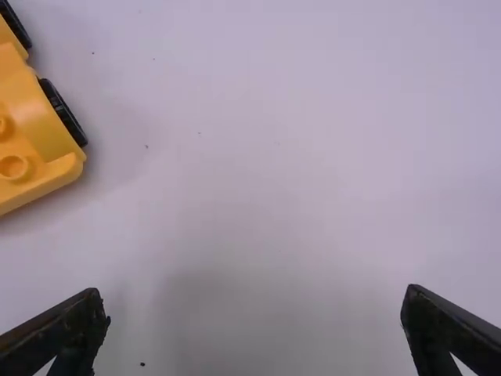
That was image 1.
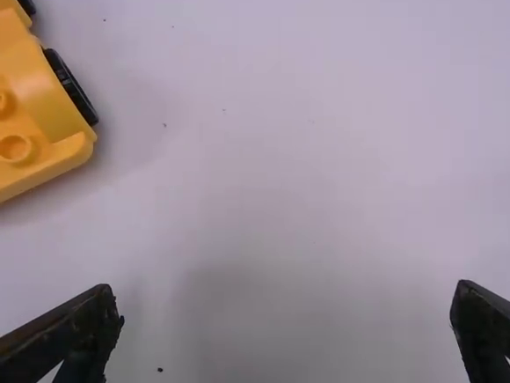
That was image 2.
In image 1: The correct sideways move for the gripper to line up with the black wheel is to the left.
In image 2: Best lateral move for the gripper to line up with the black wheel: left.
